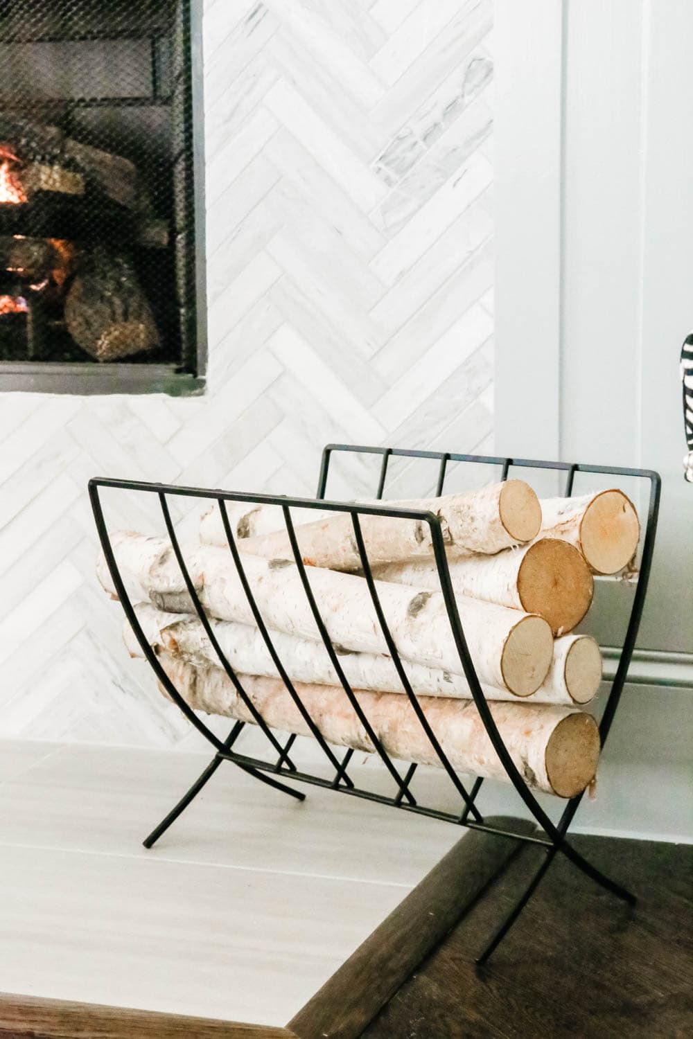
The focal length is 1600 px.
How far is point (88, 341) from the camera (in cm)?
157.6
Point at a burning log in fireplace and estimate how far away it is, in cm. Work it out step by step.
Pixel: (109, 309)
Endpoints: (91, 253), (125, 357)
Apparent span = √((125 − 91)² + (357 − 253)²) = 109 px
Actual span ≈ 10.7 cm
Depth = focal length × actual span ÷ apparent span = 1600 × 10.7 ÷ 109 = 157.1 cm
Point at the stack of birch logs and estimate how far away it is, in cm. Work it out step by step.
Pixel: (493, 605)
Endpoints: (103, 584), (597, 646)
Apparent span = √((597 − 103)² + (646 − 584)²) = 498 px
Actual span ≈ 37.1 cm
Depth = focal length × actual span ÷ apparent span = 1600 × 37.1 ÷ 498 = 119.2 cm
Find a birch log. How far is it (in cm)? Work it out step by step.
Pixel: (318, 661)
Endpoints: (127, 632), (588, 698)
Apparent span = √((588 − 127)² + (698 − 632)²) = 466 px
Actual span ≈ 36.5 cm
Depth = focal length × actual span ÷ apparent span = 1600 × 36.5 ÷ 466 = 125.3 cm
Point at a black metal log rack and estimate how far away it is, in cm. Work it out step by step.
Pixel: (330, 756)
Endpoints: (93, 510), (634, 897)
Apparent span = √((634 − 93)² + (897 − 510)²) = 665 px
Actual span ≈ 51.3 cm
Depth = focal length × actual span ÷ apparent span = 1600 × 51.3 ÷ 665 = 123.4 cm
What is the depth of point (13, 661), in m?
1.624
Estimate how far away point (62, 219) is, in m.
1.568
